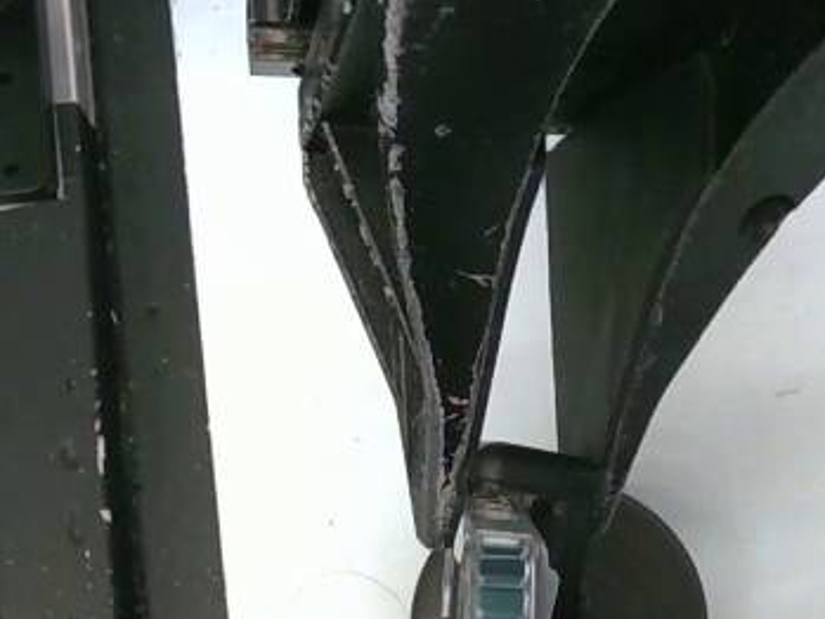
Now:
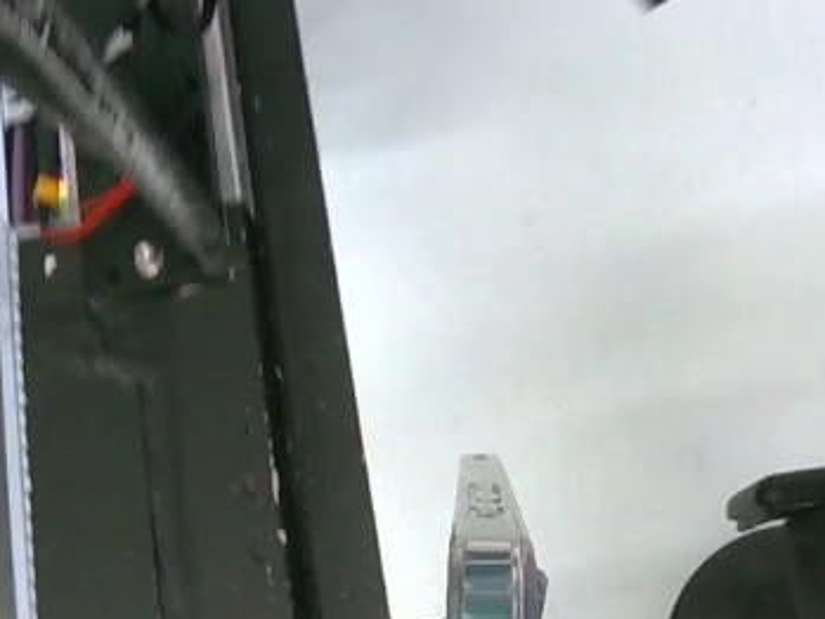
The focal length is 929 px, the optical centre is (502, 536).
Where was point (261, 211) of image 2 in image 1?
[102, 115]
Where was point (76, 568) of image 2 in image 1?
out of view
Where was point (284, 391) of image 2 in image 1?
[118, 340]
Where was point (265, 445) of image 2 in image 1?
[91, 406]
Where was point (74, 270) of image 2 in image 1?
out of view
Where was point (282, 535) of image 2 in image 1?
[106, 513]
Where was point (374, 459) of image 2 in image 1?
[220, 432]
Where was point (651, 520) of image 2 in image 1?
hidden
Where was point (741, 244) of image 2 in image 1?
hidden
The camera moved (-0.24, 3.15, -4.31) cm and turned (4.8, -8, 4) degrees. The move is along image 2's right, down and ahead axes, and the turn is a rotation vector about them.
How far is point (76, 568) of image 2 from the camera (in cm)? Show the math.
Same point in image 1: out of view, so can't triangulate
Depth by eye ~ 42.3 cm
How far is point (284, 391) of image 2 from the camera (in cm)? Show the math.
Same point in image 1: (118, 340)
Lens distortion: small
Without the rotation = (118, 340) rotated by (-4.8, 8, -4) degrees = (257, 448)
Shift in y = 448 - 391 = 57 px
Pixels from centre = 448 - 536 = -88 px
Depth = (focal length * move down - pixels from centre * move ahead) / shift = (929 * 3.15 - (-88) * (-4.31)) / 57 = (2926.35 - 379.28) / 57 = 2547.07 / 57 = 44.7 cm
